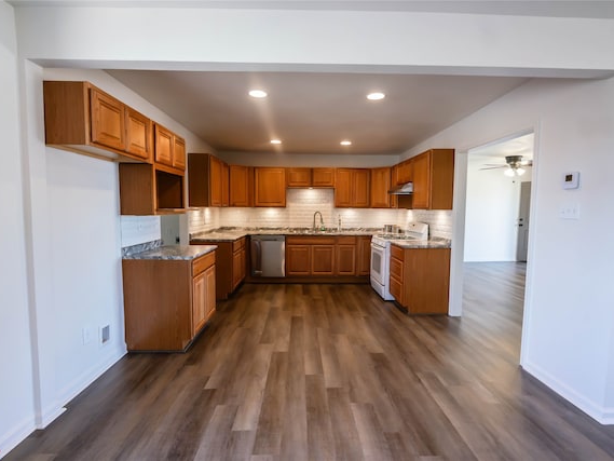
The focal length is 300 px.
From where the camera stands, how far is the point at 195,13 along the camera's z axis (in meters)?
1.72

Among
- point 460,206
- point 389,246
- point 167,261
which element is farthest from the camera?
point 389,246

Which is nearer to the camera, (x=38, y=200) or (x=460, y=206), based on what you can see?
(x=38, y=200)

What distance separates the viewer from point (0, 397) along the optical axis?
65.7 inches

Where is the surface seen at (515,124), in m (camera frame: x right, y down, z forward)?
(1.86, -0.94, 2.64)

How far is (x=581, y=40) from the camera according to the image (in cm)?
176

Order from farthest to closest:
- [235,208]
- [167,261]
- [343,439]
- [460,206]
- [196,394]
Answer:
[235,208], [460,206], [167,261], [196,394], [343,439]

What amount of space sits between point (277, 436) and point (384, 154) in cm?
514

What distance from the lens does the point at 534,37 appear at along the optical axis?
1751mm

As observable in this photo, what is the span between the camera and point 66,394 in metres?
2.12

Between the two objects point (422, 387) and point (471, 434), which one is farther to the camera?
point (422, 387)

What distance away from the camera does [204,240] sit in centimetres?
437

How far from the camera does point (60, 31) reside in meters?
1.74

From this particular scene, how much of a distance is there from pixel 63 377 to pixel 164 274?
38.9 inches

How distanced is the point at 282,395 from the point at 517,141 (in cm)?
475

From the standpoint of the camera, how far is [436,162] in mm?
3782

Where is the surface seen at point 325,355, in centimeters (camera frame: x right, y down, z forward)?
(17, 116, 278)

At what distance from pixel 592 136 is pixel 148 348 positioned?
391 cm

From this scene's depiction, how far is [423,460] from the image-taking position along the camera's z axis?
1.60 m

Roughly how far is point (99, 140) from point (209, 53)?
36.3 inches

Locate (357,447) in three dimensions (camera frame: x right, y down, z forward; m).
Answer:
(0.29, 1.22, 1.69)

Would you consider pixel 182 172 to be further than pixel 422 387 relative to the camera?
Yes

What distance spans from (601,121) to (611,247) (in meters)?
0.83
